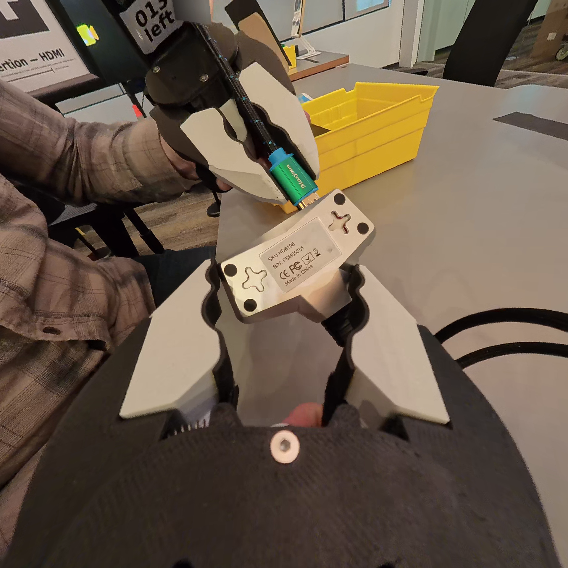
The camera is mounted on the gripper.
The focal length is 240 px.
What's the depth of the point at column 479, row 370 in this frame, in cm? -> 18.7 cm
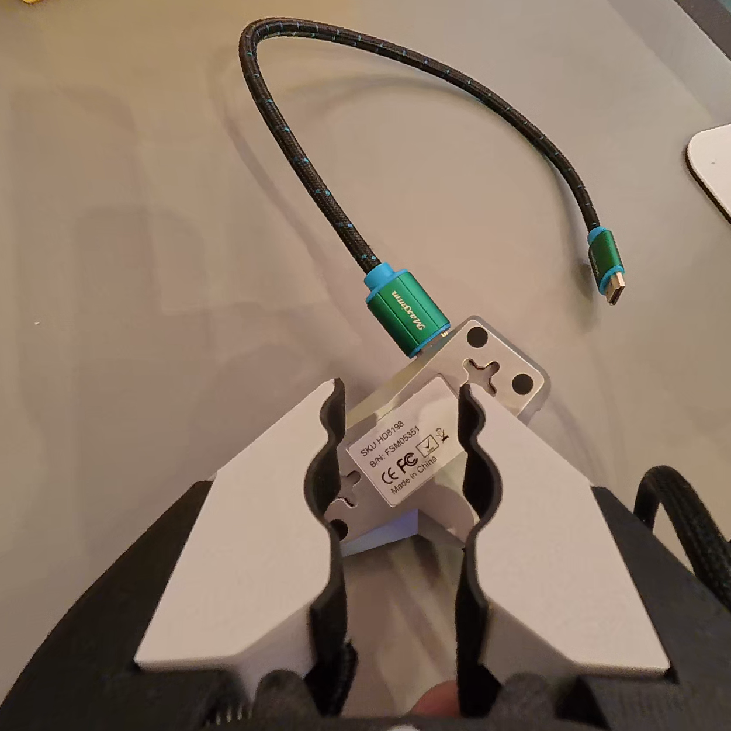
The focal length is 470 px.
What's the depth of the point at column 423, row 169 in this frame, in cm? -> 27.1 cm
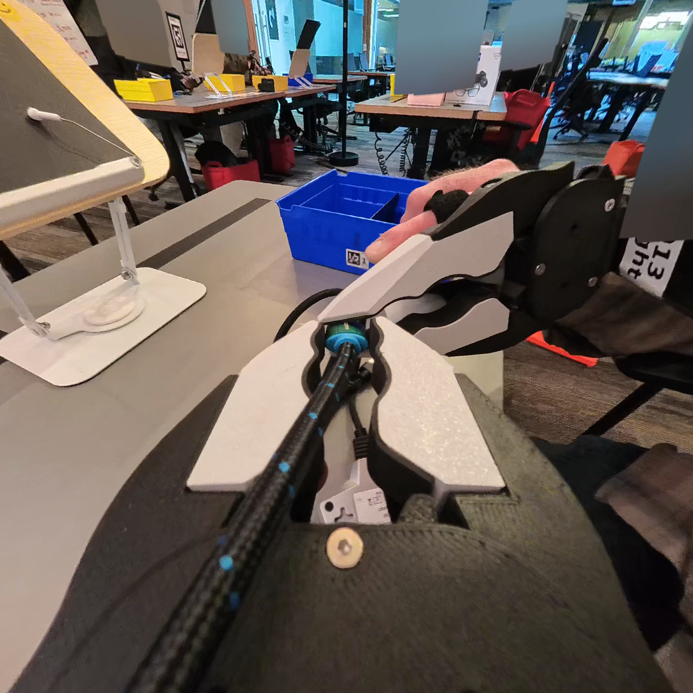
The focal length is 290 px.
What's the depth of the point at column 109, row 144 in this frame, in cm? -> 34.9 cm
